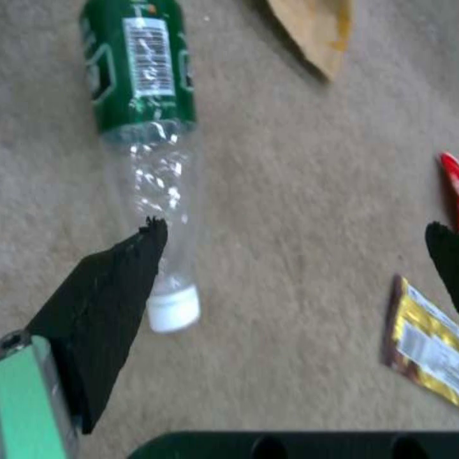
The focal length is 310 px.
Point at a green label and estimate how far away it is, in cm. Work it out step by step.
Pixel: (136, 46)
Edge pixels: (87, 67), (189, 55)
Span in pixels = sqrt((189 - 87)^2 + (67 - 55)^2) = 103 px
True span: about 5.6 cm
Depth = focal length * true span / span in pixels = 310 * 5.6 / 103 = 16.9 cm
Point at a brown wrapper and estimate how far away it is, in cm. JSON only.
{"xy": [429, 349], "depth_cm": 34.2}
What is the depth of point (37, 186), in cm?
18.7
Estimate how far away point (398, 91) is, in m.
0.394
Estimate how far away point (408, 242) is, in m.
0.365
